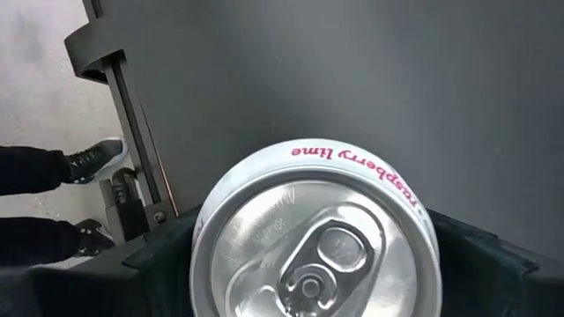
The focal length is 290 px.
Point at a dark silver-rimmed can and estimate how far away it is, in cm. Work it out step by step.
Location: (315, 246)
Edges: (196, 228), (433, 228)
Size in pixels = 433 − 196 = 237 px
Actual size ≈ 6.1 cm
Distance from the camera = focal length × actual size ÷ size in pixels = 290 × 6.1 ÷ 237 = 7.5 cm
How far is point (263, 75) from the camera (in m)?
0.19
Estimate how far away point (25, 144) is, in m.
1.16
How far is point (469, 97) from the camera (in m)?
0.17
